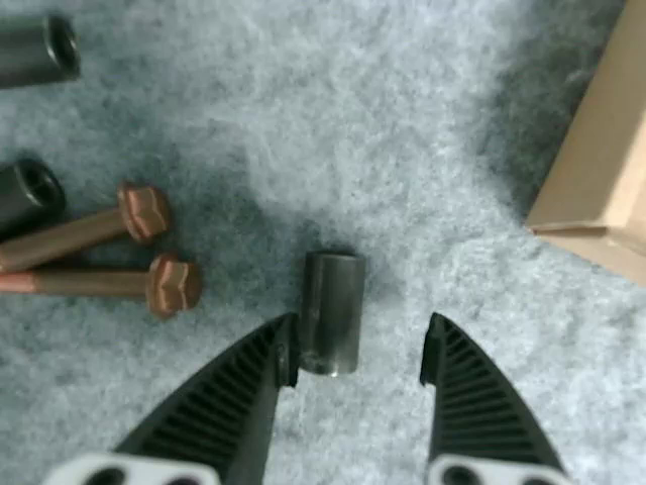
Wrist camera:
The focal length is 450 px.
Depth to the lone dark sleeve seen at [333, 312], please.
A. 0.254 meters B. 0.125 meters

B

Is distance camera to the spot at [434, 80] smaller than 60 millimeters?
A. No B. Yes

A

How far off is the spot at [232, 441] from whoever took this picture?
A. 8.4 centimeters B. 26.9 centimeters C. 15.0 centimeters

A

